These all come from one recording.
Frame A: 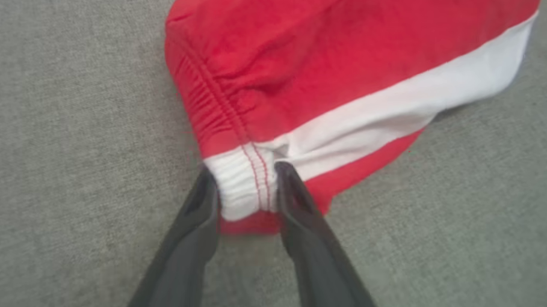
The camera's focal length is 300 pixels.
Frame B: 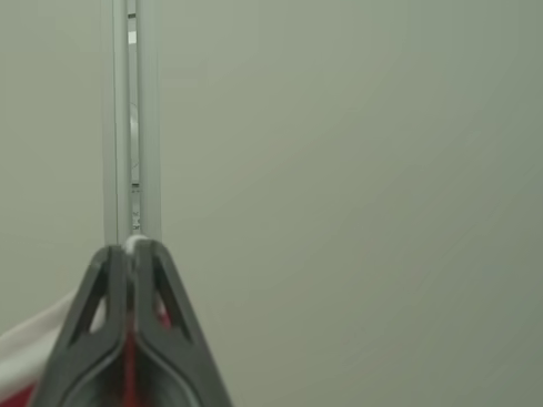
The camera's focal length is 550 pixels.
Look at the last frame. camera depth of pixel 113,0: 0.755 meters
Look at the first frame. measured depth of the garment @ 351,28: 0.114 meters
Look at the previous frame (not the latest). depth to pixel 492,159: 0.164 meters
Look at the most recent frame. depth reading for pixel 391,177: 0.688 meters
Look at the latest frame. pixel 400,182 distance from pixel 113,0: 0.456 meters
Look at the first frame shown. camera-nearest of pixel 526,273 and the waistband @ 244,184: the waistband @ 244,184
